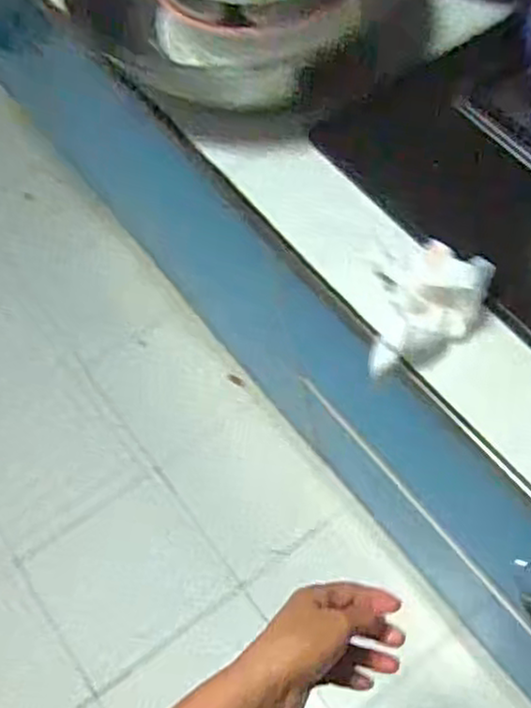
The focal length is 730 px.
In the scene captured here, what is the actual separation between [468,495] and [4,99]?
1817 mm

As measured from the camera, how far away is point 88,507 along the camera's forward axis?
58.36 inches

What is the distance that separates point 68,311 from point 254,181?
3.509 feet

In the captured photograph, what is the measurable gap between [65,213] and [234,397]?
686 mm

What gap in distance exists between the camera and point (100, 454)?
4.976ft

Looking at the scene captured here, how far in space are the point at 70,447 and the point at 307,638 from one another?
1193 mm

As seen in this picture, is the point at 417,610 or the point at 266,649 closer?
the point at 266,649

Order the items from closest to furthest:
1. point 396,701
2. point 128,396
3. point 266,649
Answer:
point 266,649, point 396,701, point 128,396

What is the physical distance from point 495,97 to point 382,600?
0.483 metres

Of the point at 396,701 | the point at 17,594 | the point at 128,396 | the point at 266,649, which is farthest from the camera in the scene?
the point at 128,396

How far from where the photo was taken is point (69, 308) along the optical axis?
1730 mm

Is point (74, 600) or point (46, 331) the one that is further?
point (46, 331)

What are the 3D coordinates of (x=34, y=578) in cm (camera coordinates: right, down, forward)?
(-42.8, 42.7, 140.7)

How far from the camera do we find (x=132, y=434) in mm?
1530

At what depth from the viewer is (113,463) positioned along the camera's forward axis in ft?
4.959

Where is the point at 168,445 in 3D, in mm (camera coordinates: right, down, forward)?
(-190, 192, 1503)

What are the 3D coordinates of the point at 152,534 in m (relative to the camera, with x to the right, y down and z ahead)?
(-0.217, 0.359, 1.448)

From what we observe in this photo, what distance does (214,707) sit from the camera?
0.384 metres

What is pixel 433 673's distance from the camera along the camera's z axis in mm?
1156

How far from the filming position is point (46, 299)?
69.50 inches

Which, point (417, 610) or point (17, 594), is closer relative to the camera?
point (417, 610)

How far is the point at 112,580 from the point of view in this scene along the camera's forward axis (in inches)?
55.94

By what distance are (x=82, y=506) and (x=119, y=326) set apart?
1.288 ft
